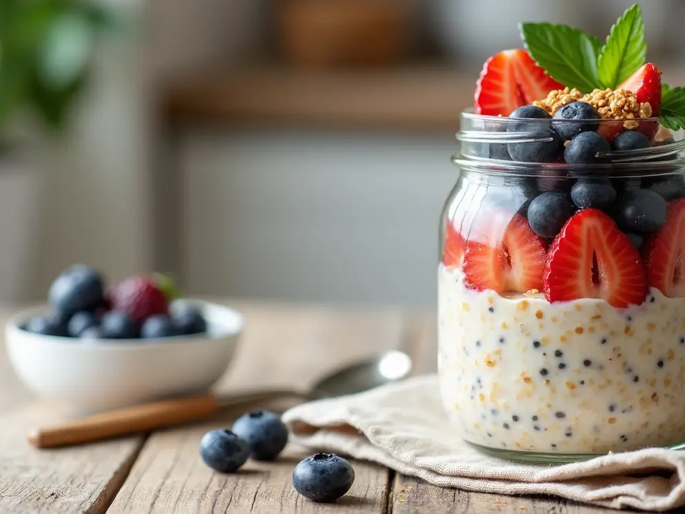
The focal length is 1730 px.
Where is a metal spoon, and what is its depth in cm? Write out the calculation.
Position in the image: (212, 402)
Endpoints: (30, 442), (411, 365)
Apparent size = √((411 − 30)² + (442 − 365)²) = 389 px
Real size ≈ 14.5 cm
Depth = focal length × real size / apparent size = 1730 × 14.5 / 389 = 64.5 cm
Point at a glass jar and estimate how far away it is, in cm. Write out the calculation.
Position in the image: (574, 293)
Endpoints: (563, 122), (588, 455)
Apparent size = √((588 − 563)² + (455 − 122)²) = 334 px
Real size ≈ 10.9 cm
Depth = focal length × real size / apparent size = 1730 × 10.9 / 334 = 56.5 cm
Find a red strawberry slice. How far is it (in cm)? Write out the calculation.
Position in the image: (594, 262)
Endpoints: (553, 243), (646, 289)
Apparent size = √((646 − 553)² + (289 − 243)²) = 104 px
Real size ≈ 3.3 cm
Depth = focal length × real size / apparent size = 1730 × 3.3 / 104 = 54.9 cm
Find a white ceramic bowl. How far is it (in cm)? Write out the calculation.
Position in the image: (123, 362)
Endpoints: (14, 370), (232, 352)
Apparent size = √((232 − 14)² + (370 − 352)²) = 219 px
Real size ≈ 8.2 cm
Depth = focal length × real size / apparent size = 1730 × 8.2 / 219 = 64.8 cm
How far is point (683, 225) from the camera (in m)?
0.565
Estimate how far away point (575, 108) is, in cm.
55.5
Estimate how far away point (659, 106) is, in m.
0.574
